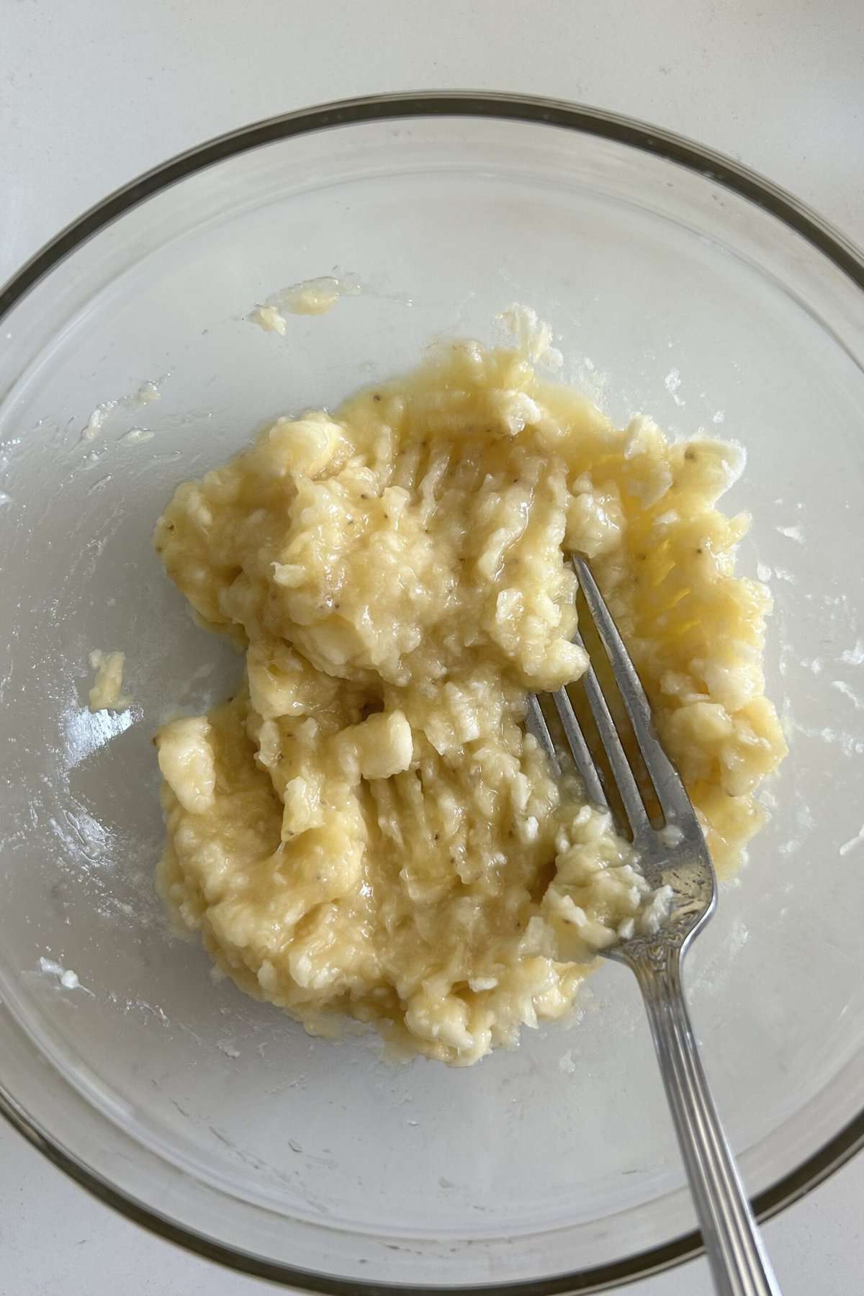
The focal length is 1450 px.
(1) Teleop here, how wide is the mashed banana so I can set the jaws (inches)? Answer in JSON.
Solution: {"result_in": 4.6}
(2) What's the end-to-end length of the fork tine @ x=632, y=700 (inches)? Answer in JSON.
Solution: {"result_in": 2.0}
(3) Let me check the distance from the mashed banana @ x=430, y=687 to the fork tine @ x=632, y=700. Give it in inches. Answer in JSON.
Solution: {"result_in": 1.5}
